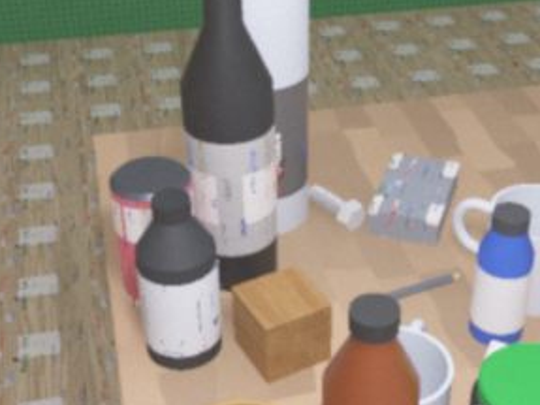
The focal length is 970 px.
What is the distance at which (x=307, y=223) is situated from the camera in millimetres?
938

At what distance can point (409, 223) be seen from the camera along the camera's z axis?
0.90 m

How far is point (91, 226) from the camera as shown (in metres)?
2.34

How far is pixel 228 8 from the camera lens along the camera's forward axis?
28.78 inches

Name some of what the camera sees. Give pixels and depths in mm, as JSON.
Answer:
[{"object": "block", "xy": [281, 323], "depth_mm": 731}, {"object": "bottle", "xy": [503, 275], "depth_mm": 744}]

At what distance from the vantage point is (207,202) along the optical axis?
0.81 meters

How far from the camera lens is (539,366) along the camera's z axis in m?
0.62

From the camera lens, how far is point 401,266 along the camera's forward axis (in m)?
0.88

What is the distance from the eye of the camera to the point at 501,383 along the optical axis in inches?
23.87
